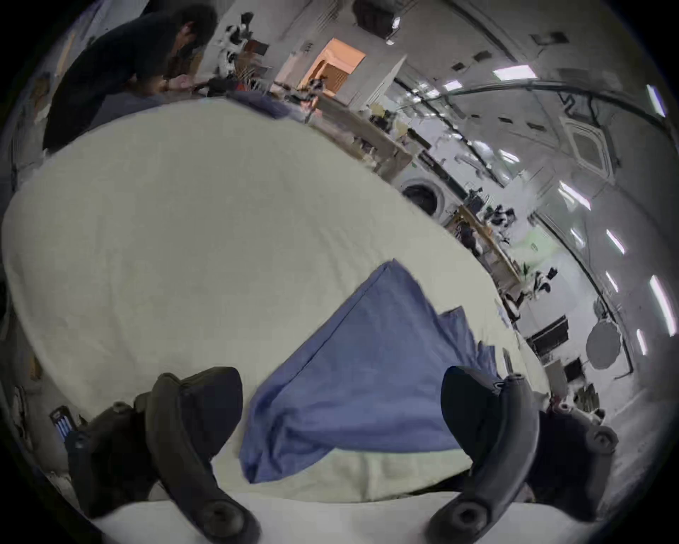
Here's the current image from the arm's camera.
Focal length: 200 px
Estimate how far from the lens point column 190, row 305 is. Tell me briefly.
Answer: Roughly 17.9 centimetres.
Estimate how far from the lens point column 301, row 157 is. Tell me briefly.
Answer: 53.9 centimetres or so.
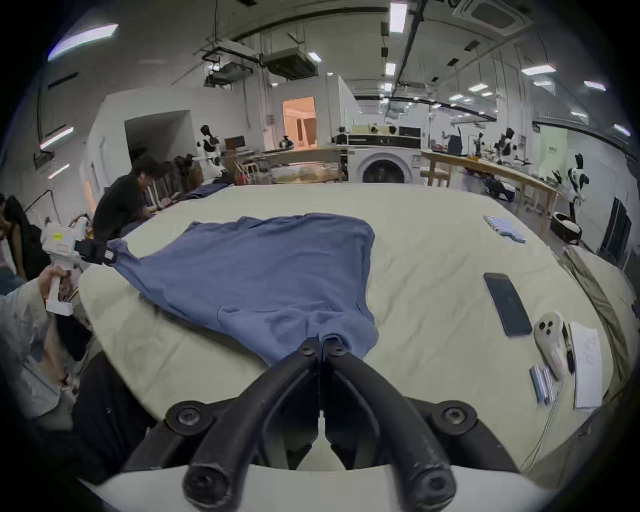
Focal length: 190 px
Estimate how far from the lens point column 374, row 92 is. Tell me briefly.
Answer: Roughly 541.0 centimetres.
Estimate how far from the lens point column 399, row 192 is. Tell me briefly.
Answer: 81.9 centimetres or so.
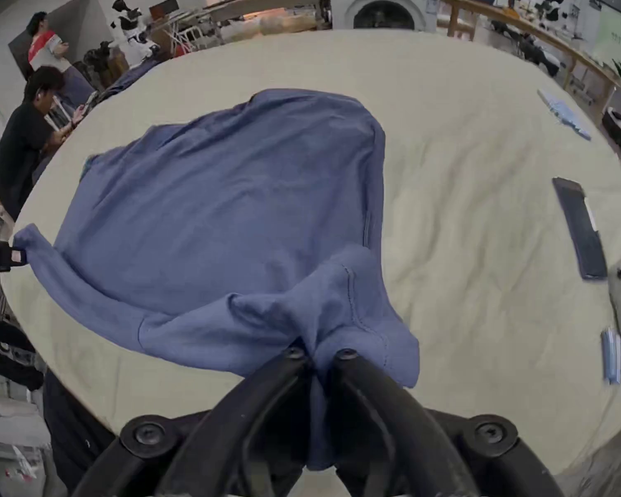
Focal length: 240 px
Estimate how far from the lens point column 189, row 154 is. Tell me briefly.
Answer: Roughly 32.6 centimetres.
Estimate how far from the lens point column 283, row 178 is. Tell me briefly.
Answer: 27.2 centimetres or so.
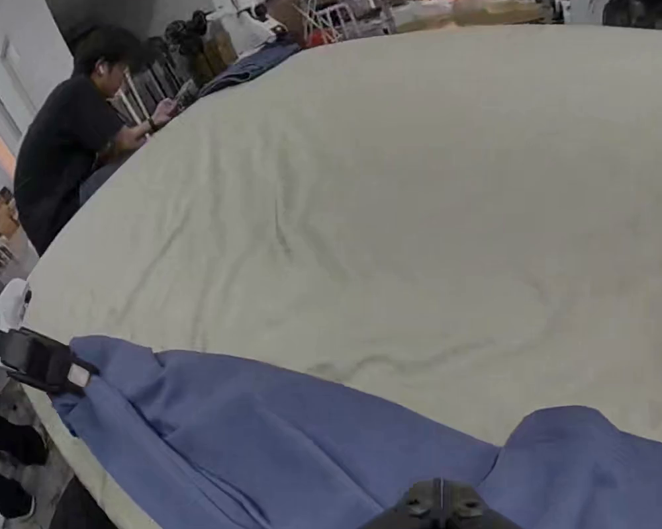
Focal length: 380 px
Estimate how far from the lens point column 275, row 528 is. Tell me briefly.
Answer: Roughly 19.8 centimetres.
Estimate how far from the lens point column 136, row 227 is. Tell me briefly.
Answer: 60.6 centimetres or so.
